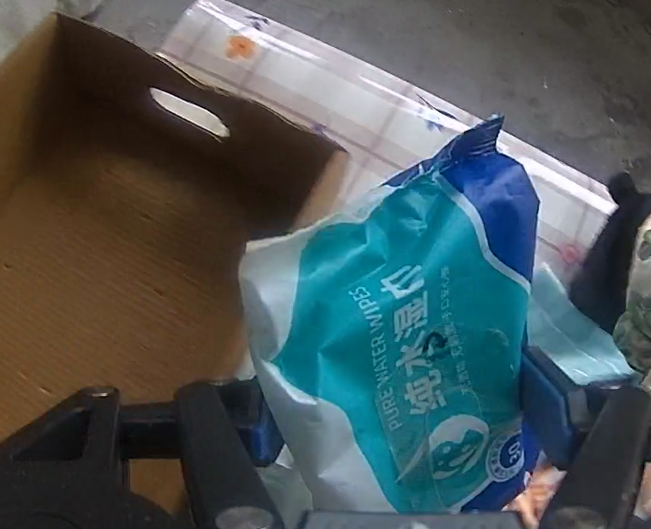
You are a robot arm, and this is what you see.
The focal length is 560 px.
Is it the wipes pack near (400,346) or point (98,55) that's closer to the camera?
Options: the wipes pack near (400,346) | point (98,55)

the wipes pack near (400,346)

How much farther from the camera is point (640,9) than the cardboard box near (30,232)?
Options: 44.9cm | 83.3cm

83.3cm

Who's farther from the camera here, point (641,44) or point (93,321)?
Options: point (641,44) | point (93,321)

point (641,44)

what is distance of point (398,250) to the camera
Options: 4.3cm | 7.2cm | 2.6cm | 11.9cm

11.9cm

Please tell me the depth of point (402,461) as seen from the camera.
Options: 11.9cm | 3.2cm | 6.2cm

11.9cm

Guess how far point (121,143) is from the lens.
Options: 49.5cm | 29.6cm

49.5cm

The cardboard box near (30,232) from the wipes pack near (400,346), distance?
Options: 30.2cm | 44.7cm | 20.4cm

44.7cm

